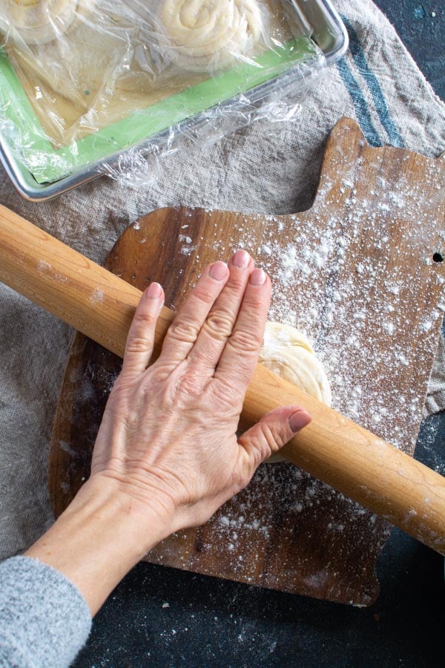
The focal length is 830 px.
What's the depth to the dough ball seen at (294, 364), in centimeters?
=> Close to 52.3 cm.
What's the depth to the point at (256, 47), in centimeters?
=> Close to 56.4 cm.
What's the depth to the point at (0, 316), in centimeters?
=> Close to 57.4 cm.
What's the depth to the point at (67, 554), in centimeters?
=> Close to 42.5 cm.
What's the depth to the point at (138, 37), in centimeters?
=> Close to 55.7 cm.
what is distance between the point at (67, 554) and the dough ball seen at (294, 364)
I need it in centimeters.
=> About 18.5 cm apart.
